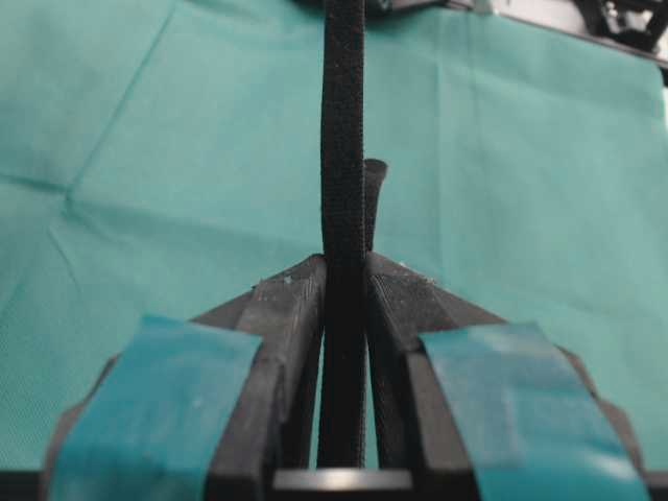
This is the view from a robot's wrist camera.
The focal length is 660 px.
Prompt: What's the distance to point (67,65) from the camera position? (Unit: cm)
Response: That's 46.7 cm.

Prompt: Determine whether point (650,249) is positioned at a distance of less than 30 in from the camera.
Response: Yes.

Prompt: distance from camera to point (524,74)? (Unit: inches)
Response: Somewhere near 23.8 in.

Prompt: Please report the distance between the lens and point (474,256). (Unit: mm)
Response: The camera is 426 mm from point (474,256).

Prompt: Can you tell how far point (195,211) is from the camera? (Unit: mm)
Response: Point (195,211) sits about 398 mm away.

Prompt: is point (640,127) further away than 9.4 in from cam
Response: Yes.

